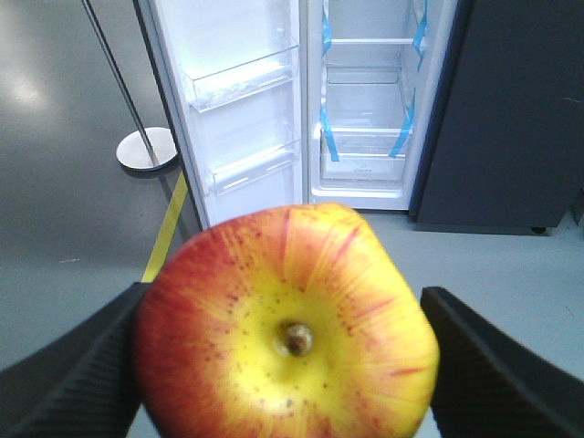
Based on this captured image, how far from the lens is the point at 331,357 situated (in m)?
0.096

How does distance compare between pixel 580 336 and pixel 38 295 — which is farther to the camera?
pixel 38 295

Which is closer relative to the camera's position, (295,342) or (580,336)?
(295,342)

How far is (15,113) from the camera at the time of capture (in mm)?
2227

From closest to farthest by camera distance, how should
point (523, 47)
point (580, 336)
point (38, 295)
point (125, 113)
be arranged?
point (523, 47) → point (580, 336) → point (38, 295) → point (125, 113)

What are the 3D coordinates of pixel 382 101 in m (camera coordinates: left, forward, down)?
(-0.337, 1.657, -0.383)

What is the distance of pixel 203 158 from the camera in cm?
115.8

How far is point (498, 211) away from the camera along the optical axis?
149.5 cm

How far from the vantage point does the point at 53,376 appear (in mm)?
76

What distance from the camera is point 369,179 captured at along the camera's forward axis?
1605 millimetres

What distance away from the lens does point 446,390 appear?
99 millimetres

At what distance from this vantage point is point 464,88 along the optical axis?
1172mm

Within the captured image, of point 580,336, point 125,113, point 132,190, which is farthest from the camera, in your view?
point 125,113

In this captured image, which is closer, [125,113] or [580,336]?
[580,336]

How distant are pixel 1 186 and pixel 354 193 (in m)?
1.445

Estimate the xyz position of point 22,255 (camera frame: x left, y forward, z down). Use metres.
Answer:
(0.953, 1.609, 0.179)

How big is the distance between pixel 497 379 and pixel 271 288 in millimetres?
47

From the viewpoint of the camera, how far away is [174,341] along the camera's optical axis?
9.6cm

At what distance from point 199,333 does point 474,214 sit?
61.29 inches

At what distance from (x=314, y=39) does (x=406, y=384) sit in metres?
1.195

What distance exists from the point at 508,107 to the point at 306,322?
1.274 meters

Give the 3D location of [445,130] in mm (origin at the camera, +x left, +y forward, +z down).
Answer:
(-436, 1274, -211)

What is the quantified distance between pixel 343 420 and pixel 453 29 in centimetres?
120.2
